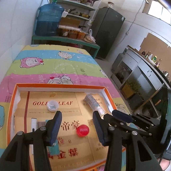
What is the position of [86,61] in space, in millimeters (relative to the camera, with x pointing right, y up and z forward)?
(9, 147, 484)

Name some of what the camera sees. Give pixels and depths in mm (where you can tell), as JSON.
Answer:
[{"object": "red cap", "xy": [82, 130], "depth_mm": 169}, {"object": "floral flat case", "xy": [94, 103], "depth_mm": 234}, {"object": "water jug", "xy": [49, 19]}, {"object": "green bench", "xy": [65, 40], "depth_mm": 760}, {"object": "white cap", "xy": [52, 105], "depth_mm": 187}, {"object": "striped cartoon blanket", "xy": [55, 65], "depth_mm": 341}]

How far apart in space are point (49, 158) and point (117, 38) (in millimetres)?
2536

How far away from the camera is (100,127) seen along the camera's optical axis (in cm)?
8.1

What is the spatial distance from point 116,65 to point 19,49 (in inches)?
67.84

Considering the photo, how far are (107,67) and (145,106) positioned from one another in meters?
1.292

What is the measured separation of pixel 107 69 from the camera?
6.126 ft

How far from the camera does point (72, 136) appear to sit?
0.523ft

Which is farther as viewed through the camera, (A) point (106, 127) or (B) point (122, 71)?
(B) point (122, 71)

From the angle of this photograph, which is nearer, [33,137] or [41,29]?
[33,137]

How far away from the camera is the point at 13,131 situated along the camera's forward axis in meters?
0.102

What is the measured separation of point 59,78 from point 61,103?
10.8 centimetres

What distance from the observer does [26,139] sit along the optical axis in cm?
5.1

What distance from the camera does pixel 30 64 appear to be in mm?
287

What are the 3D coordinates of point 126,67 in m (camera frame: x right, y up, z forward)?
(0.797, 0.353, 1.382)

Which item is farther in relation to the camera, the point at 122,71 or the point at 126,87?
the point at 122,71

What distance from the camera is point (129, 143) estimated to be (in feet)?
0.188

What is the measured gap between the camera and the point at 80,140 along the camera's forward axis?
160mm
